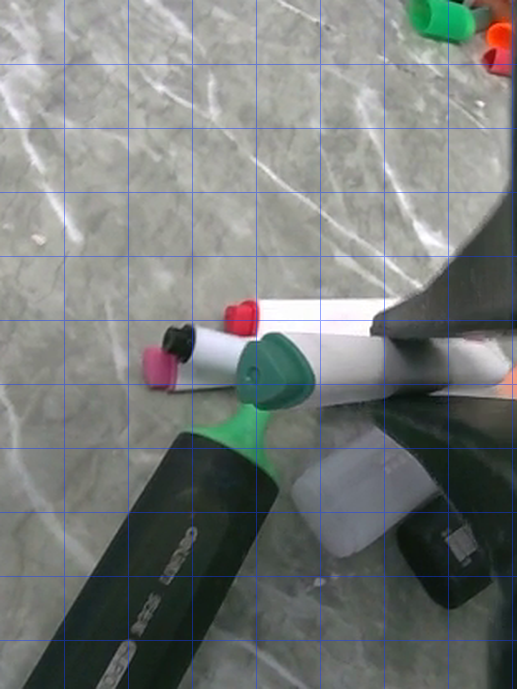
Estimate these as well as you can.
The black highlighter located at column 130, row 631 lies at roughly 0.125 m from the camera.
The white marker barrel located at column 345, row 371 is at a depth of 0.116 m.
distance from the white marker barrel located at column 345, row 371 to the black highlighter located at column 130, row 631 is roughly 0.064 m
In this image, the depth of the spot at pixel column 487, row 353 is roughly 0.153 m.
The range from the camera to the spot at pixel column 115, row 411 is 0.166 m.
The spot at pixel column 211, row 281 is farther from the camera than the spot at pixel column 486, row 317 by 0.119 m.
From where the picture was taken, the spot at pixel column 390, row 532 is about 0.169 m away.
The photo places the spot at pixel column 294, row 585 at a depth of 0.155 m.
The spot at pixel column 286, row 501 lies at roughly 0.166 m from the camera.
